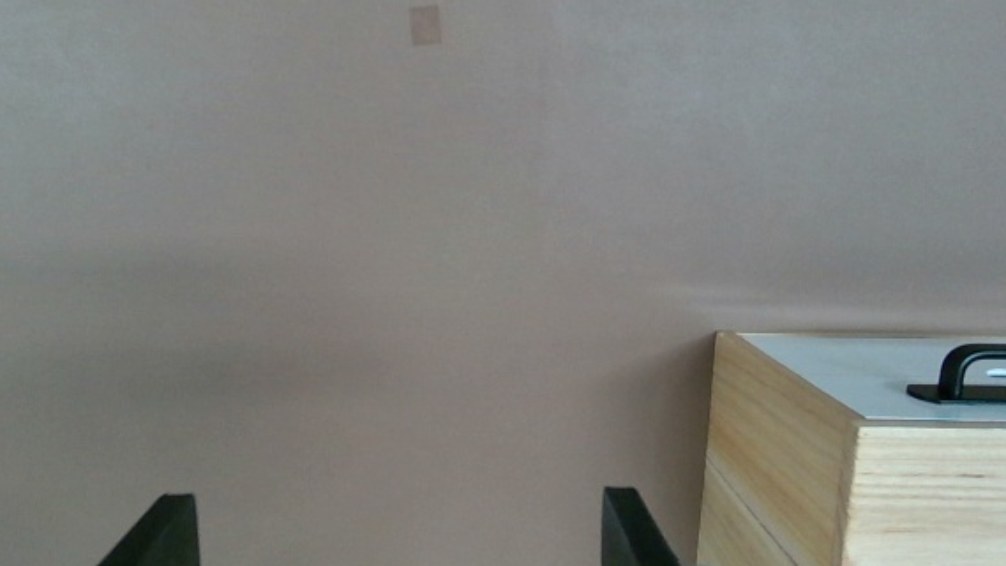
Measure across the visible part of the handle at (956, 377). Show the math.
Physical span: about 3.3 cm
Edge pixels: (956, 348), (956, 401)
Span in pixels = 401 - 348 = 53 px
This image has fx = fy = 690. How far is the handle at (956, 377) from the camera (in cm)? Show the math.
Distance = focal length * physical span / span in pixels = 690 * 3.3 / 53 = 43.0 cm
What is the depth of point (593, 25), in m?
0.54
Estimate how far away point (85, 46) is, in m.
0.54
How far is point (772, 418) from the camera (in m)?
0.48
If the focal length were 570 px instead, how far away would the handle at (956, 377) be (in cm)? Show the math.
Distance = focal length * physical span / span in pixels = 570 * 3.3 / 53 = 35.5 cm
